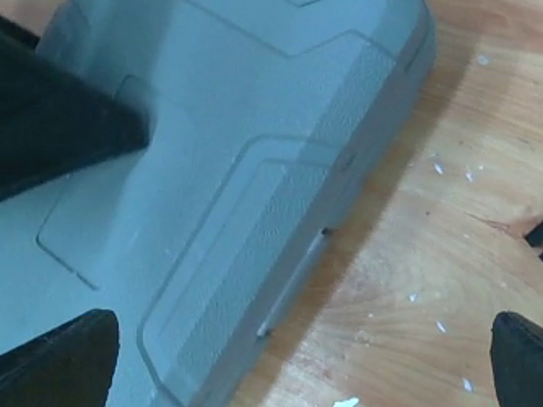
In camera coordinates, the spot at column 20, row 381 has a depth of 10.7 cm.
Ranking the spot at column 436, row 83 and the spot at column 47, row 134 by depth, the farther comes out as the spot at column 436, row 83.
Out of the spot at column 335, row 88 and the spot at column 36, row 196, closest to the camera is the spot at column 335, row 88.
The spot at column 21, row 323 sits 21.6 cm from the camera.
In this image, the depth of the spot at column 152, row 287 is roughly 19.8 cm.
